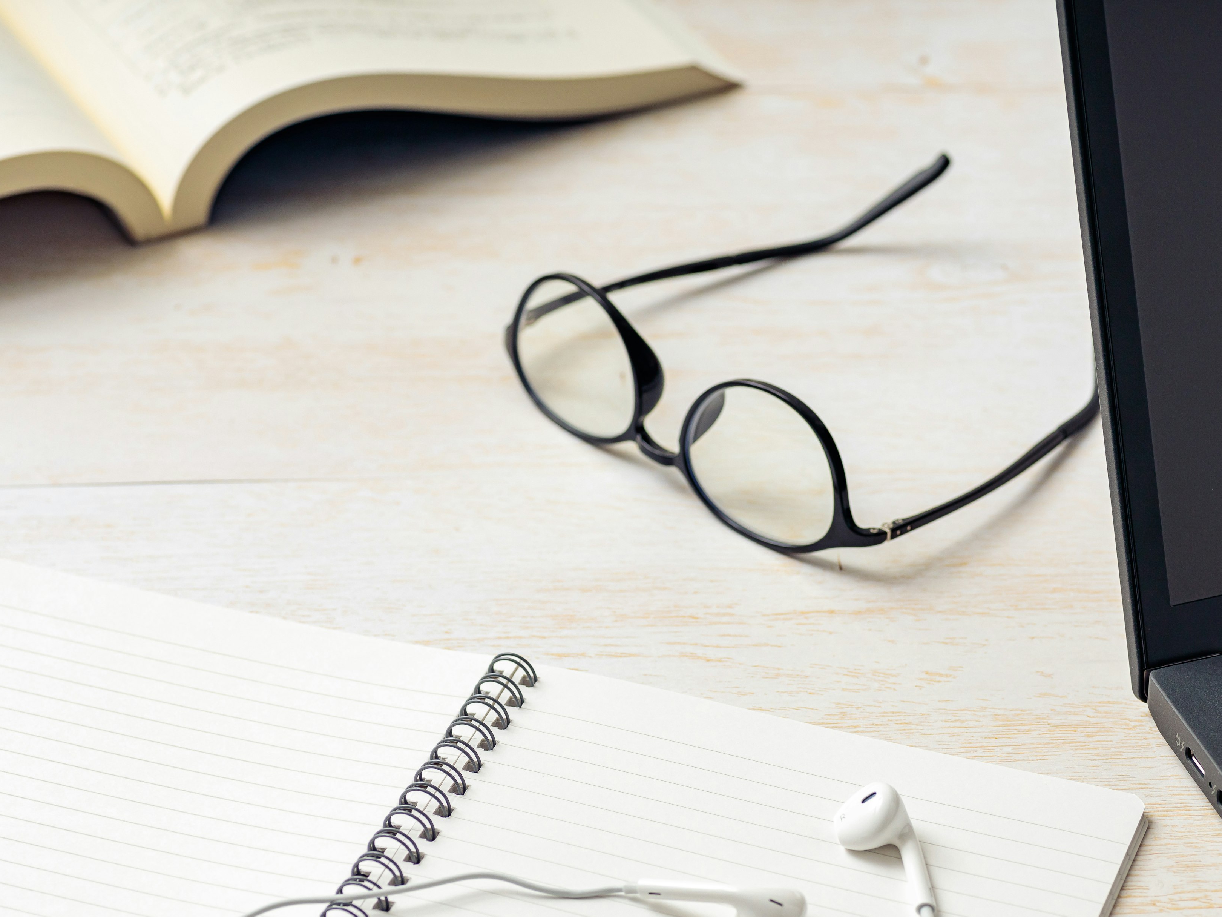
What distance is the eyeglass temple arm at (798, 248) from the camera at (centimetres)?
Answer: 50.6
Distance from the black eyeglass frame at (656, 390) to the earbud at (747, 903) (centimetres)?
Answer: 15.1
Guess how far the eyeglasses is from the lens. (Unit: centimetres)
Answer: 42.5
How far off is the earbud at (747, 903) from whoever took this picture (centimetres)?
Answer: 33.0
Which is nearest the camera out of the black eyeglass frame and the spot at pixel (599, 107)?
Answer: black eyeglass frame
